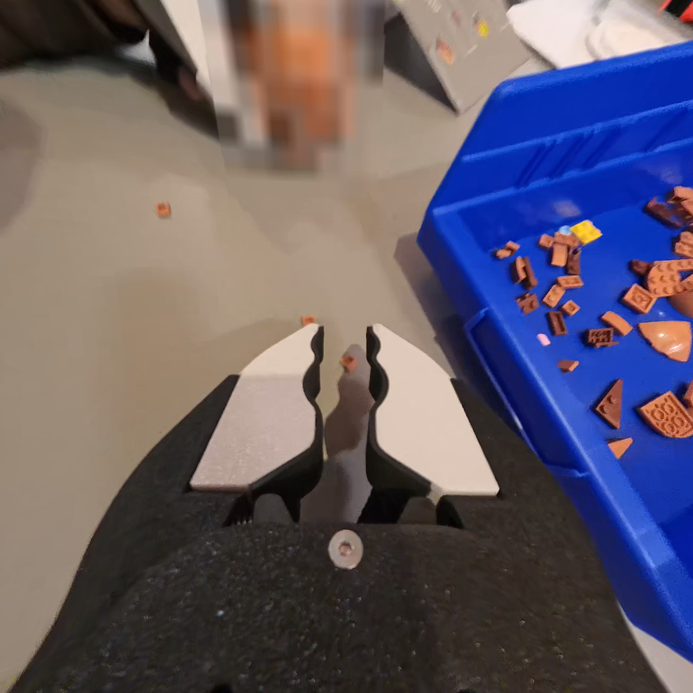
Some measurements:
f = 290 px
Operator: quick q: the blue bin at (x=525, y=150) farther from cam than the surface at (x=439, y=18)?
[A] Yes
[B] No
Robot: [B] No
Operator: Camera distance of the surface at (x=349, y=488)?
[A] 2.1 inches
[B] 3.6 inches
[C] 6.0 inches
Robot: [C] 6.0 inches
Operator: Judging from the image, how far is the surface at (x=221, y=256) from the blue bin at (x=525, y=150)?
[A] 7.1 inches
[B] 4.2 inches
Robot: [A] 7.1 inches
